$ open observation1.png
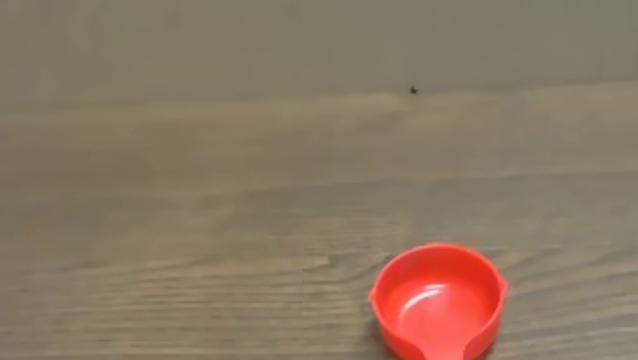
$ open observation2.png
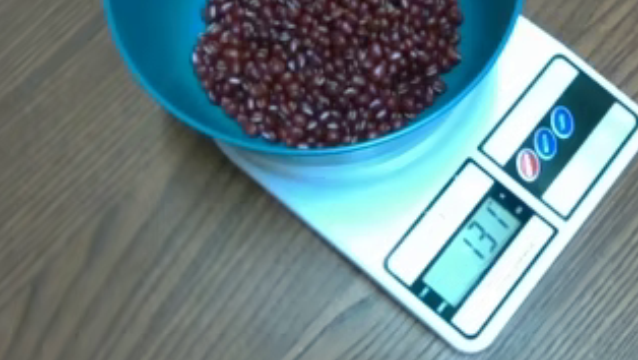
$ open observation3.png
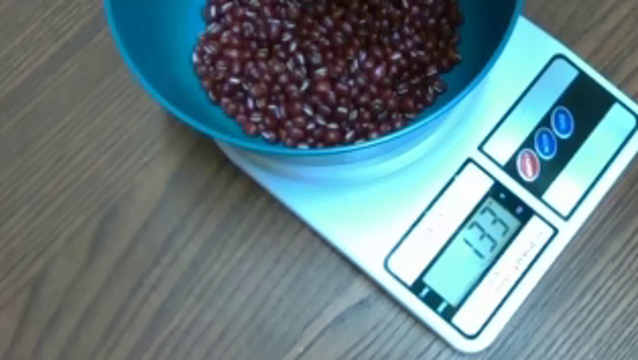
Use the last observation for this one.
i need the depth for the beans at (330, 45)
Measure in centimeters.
30.2 centimetres
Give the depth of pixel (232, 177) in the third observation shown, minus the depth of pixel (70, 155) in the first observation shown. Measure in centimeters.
-23.2 centimetres
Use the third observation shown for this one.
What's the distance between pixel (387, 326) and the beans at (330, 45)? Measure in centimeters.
13.5 centimetres
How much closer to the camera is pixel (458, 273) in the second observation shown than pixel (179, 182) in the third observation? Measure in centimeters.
5.1 centimetres
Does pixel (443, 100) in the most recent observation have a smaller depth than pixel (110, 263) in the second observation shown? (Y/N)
Y
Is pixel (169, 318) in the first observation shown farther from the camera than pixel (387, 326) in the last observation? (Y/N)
Y
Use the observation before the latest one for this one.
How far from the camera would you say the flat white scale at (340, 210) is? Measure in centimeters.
31.1 centimetres
